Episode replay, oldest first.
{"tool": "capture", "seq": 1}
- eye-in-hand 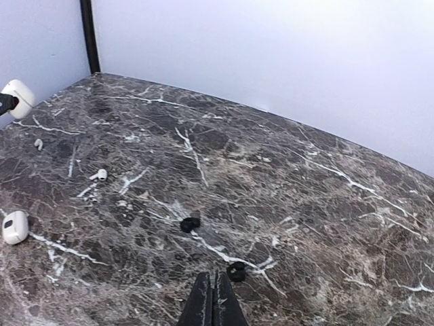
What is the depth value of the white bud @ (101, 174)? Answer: 13.7 in.
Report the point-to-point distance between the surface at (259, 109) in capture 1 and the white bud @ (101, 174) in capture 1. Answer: 16.3 in.
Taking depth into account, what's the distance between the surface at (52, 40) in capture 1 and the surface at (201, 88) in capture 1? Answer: 20.4 in.
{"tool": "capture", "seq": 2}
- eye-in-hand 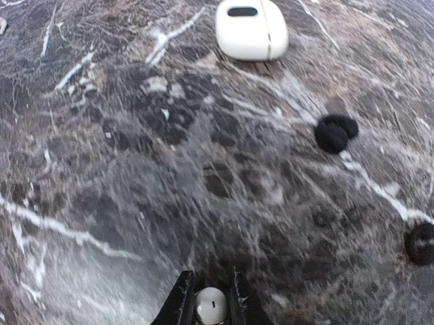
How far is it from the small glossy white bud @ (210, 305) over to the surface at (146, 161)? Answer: 3.0 in.
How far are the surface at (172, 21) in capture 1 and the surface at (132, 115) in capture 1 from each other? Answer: 11.1 in.
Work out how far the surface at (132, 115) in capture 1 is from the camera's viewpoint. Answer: 19.7 in.
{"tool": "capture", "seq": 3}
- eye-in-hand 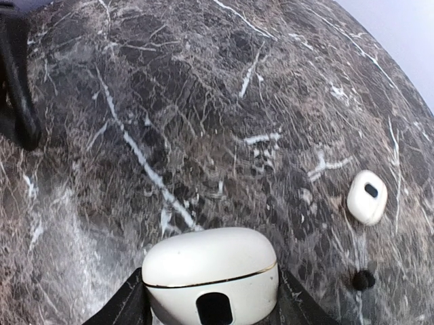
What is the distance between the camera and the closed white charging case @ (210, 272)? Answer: 2.9 in.
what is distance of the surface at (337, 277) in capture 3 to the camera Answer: 7.0 in.
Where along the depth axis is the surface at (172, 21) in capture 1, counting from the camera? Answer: 21.0 in.
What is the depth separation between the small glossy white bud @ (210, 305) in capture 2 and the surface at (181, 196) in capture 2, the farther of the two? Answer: 1.2 in.
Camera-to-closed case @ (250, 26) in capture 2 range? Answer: 4.6 in.
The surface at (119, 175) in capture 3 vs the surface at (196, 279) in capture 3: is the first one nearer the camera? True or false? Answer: False.
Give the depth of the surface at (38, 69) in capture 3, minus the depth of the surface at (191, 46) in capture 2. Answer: 3.6 in.
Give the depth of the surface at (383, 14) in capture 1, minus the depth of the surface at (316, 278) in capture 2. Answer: 8.3 in.
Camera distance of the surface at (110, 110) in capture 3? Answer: 8.6 in.
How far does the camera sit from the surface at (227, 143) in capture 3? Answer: 8.6 in.
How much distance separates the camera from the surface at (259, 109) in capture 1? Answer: 22.9 in.
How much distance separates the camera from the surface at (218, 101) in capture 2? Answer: 5.0 in.
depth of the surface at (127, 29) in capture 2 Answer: 5.9 in.
